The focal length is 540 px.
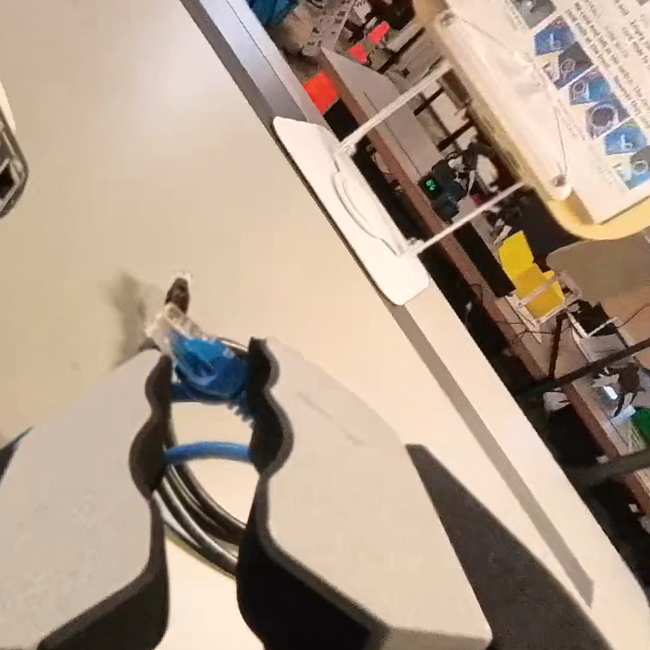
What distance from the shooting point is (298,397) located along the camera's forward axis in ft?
0.350

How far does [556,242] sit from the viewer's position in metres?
2.409

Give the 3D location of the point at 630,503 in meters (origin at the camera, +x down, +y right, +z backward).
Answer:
(0.586, 0.935, -1.891)

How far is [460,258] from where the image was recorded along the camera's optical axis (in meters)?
1.767

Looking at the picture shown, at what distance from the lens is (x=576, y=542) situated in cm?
60.9

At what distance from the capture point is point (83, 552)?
6.6cm

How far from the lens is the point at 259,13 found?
394.3cm

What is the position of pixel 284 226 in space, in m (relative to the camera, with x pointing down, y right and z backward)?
(-0.079, -0.040, -0.462)

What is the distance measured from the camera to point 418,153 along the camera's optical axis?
209.0 centimetres

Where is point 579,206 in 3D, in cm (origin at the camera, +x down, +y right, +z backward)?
(-10.5, 22.7, -58.9)

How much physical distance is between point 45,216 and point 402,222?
5.552 ft

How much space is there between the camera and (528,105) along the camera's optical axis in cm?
59.4

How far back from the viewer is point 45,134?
0.282 meters

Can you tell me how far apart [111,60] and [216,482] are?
1.020ft
